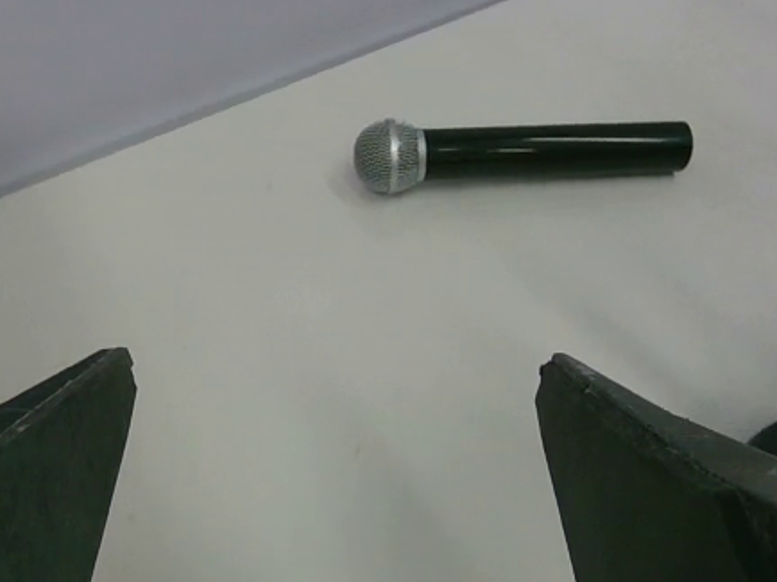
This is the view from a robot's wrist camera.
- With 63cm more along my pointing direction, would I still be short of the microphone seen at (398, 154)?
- No
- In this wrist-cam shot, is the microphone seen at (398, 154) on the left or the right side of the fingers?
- Right
